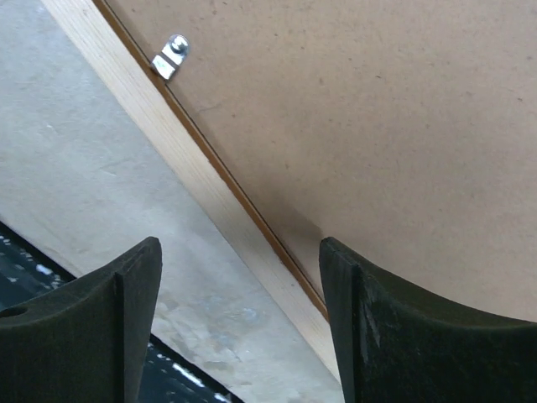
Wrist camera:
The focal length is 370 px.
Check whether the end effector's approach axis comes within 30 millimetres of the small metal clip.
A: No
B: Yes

A

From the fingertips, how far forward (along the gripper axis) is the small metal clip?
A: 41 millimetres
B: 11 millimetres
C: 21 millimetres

A

